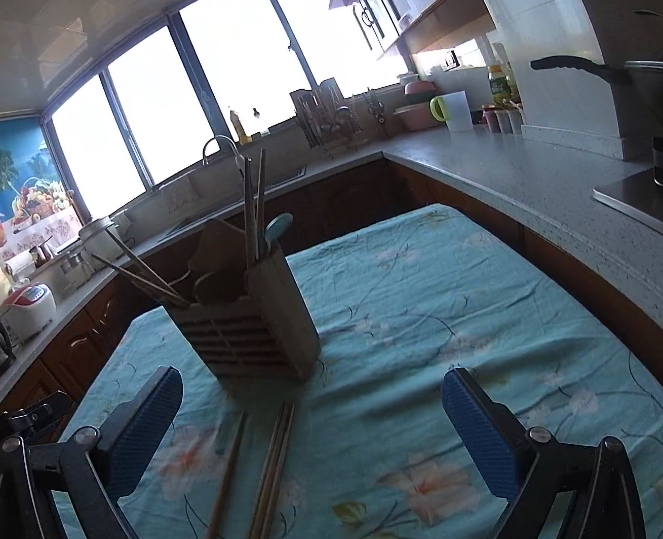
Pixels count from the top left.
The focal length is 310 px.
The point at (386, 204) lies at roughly 130.7 centimetres from the camera.
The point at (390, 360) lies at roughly 30.2 centimetres from the camera.
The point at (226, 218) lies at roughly 130.2 centimetres from the camera.
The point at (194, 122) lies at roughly 175.9 centimetres from the camera.
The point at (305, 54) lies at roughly 162.6 centimetres from the camera.
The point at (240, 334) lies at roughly 30.7 centimetres from the camera.
